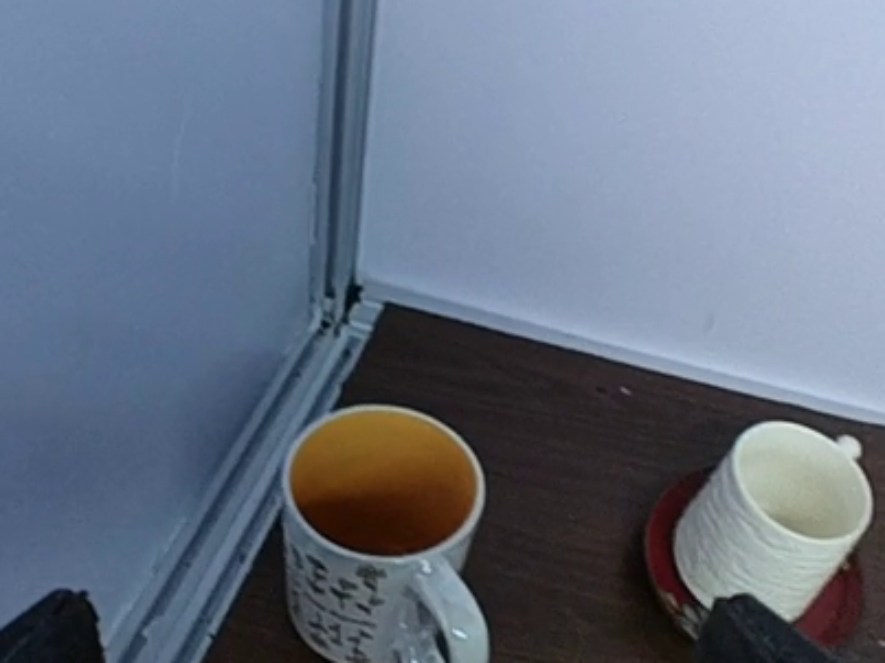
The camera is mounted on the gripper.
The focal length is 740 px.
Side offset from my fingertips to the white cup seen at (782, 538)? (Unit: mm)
Around 197 mm right.
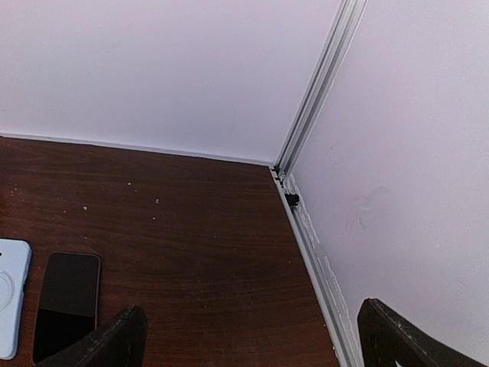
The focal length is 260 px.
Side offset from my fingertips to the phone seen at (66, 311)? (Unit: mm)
Around 196 mm left.
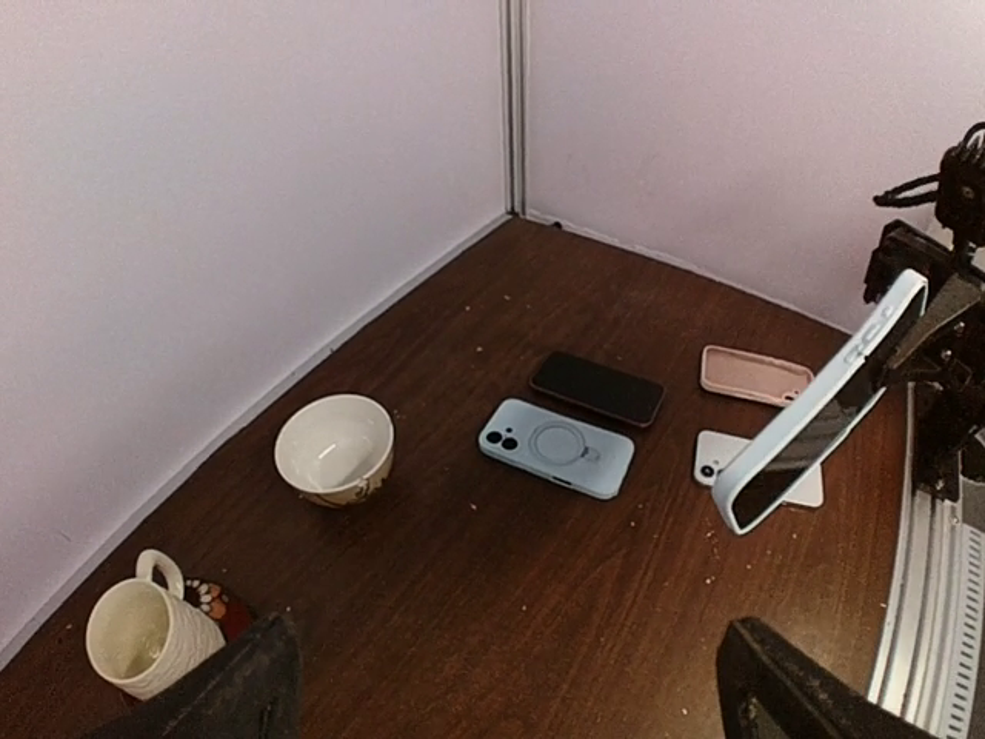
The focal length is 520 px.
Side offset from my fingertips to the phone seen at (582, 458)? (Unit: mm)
Around 70 mm right.
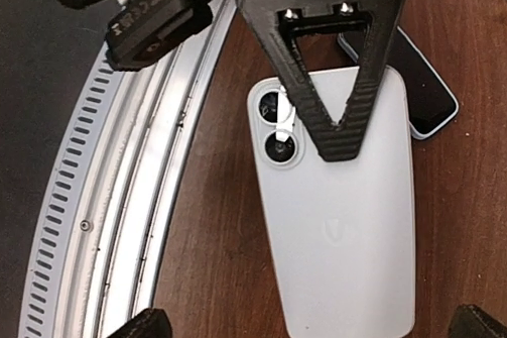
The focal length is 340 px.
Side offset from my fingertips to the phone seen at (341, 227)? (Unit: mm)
Around 15 mm right.
